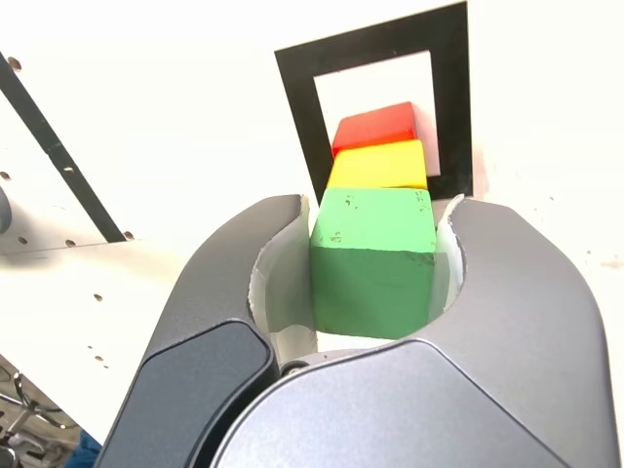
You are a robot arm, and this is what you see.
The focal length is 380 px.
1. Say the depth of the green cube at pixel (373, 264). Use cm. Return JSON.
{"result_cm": 11.0}
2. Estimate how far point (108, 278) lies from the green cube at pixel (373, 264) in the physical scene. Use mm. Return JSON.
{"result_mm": 315}
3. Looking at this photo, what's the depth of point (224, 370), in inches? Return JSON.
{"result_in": 2.6}
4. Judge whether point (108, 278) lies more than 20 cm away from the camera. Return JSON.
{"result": true}
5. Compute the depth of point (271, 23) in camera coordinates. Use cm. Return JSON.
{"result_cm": 19.7}
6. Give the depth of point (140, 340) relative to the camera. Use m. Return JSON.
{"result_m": 0.403}
